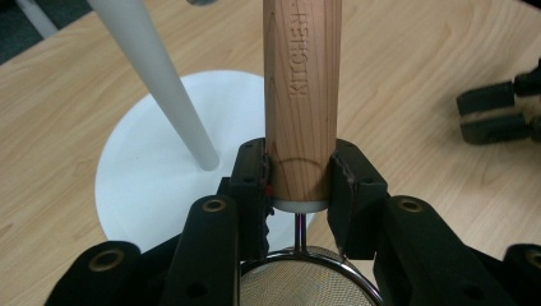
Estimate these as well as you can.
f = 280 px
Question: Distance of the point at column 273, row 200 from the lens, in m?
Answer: 0.10 m.

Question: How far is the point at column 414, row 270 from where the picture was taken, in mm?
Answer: 56 mm.

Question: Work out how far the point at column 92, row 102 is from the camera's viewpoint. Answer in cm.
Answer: 30 cm.

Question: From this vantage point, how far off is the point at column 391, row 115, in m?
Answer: 0.28 m.

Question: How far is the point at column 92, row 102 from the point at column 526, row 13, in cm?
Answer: 51 cm.

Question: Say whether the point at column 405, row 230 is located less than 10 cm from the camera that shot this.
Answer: Yes.

